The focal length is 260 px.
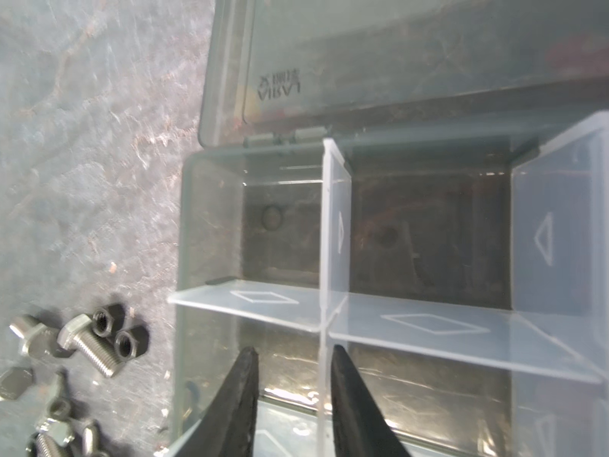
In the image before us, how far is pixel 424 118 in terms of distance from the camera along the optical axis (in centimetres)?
13.3

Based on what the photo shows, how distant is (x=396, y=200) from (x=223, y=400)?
111 millimetres

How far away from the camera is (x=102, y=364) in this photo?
0.620ft

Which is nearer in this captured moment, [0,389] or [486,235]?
[486,235]

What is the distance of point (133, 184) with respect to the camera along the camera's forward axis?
20.2cm

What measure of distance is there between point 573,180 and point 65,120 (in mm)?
358

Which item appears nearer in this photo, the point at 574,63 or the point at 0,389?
the point at 574,63

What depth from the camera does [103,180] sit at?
214 millimetres

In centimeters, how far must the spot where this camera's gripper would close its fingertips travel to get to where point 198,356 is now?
6.4

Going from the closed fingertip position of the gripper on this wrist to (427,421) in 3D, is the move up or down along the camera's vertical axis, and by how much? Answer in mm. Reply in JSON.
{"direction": "down", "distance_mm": 40}

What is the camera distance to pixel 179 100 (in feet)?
0.620

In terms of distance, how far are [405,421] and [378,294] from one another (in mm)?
59

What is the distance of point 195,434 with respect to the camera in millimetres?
64

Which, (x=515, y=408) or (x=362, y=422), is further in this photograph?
(x=515, y=408)

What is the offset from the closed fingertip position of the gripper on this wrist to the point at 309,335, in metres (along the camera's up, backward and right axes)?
(-0.010, -0.053, 0.007)

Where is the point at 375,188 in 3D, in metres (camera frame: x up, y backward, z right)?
(0.020, -0.138, 0.038)

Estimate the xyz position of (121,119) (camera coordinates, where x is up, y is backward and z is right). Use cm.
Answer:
(8.7, -20.9, -15.6)

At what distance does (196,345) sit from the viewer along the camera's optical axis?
132 mm

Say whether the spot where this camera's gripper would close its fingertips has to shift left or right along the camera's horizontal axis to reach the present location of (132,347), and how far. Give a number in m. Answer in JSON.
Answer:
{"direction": "left", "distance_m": 0.118}

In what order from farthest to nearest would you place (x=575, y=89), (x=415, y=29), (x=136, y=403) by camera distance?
(x=136, y=403), (x=415, y=29), (x=575, y=89)

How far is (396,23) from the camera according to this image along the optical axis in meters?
0.138

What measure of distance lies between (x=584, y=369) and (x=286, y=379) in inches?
4.99

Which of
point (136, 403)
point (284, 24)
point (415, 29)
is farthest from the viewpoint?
point (136, 403)

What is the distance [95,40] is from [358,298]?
309 millimetres

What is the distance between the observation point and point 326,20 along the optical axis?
151mm

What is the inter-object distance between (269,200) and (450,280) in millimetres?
105

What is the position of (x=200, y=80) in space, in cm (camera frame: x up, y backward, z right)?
(10.2, -18.3, -7.8)
